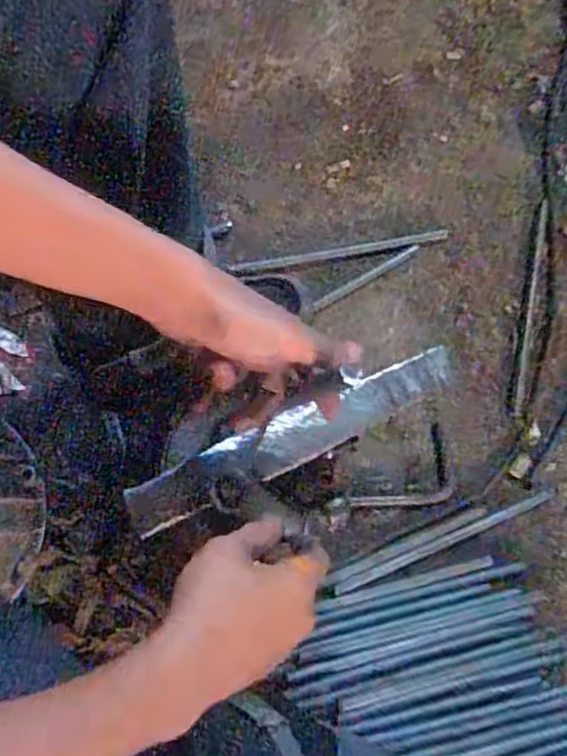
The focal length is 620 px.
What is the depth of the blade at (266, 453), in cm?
50.7
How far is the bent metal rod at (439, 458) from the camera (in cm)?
84.9
